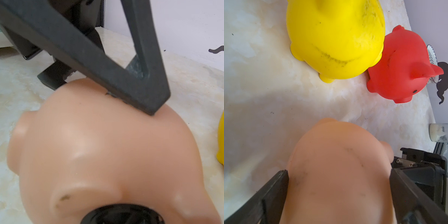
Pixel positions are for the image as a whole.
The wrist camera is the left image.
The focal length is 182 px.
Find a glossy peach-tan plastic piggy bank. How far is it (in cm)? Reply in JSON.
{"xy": [104, 154], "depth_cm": 7.8}
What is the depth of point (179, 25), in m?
0.542
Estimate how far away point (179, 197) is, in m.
0.085
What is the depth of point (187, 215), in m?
0.084
